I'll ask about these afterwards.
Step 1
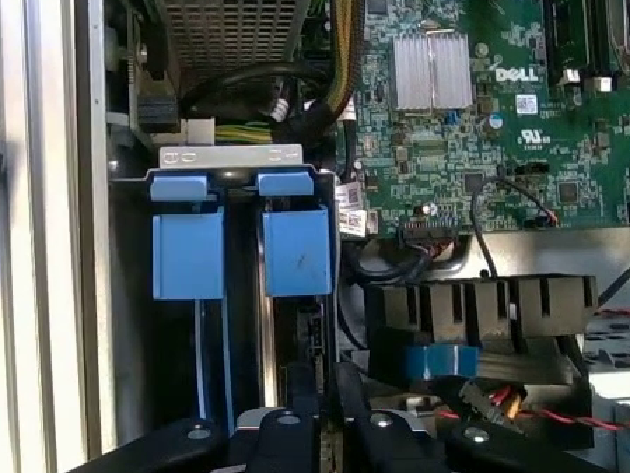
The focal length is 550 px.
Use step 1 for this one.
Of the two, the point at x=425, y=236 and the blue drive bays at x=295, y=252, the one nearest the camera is the blue drive bays at x=295, y=252.
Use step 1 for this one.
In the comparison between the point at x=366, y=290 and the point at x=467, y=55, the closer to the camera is the point at x=366, y=290.
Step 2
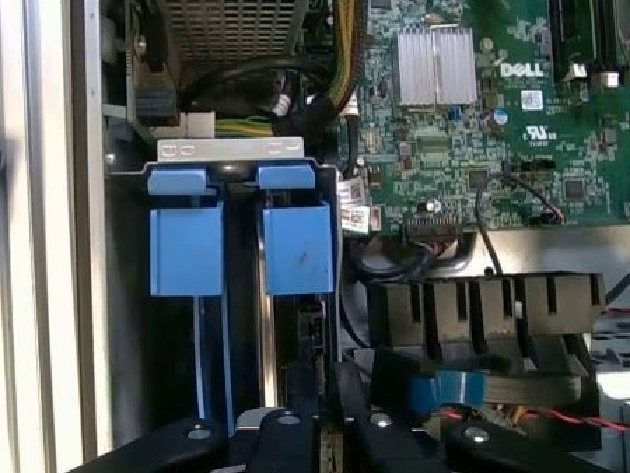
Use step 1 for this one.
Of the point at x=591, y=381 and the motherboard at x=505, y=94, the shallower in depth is the point at x=591, y=381.
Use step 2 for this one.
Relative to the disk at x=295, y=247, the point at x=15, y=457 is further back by 14.2 cm.
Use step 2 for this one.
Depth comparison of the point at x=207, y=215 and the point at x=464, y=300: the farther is the point at x=464, y=300.
